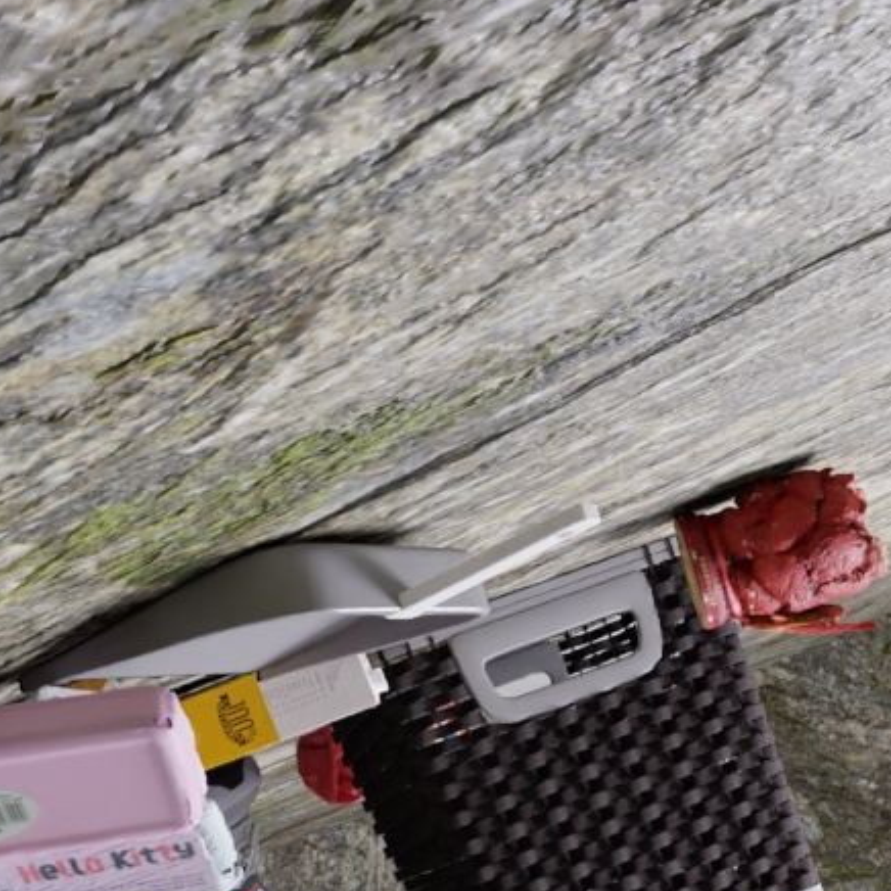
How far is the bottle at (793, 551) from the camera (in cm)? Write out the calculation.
Edge pixels: (681, 551), (885, 551)
Actual size ≈ 11.8 cm
Apparent size = 885 - 681 = 204 px
Focal length ≈ 1880 px
Depth = focal length × actual size / apparent size = 1880 × 11.8 / 204 = 108.7 cm
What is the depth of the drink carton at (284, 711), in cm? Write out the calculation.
Edge pixels: (193, 734), (380, 669)
Actual size ≈ 11.1 cm
Apparent size = √((380 - 193)² + (734 - 669)²) = 198 px
Depth = focal length × actual size / apparent size = 1880 × 11.1 / 198 = 105.4 cm
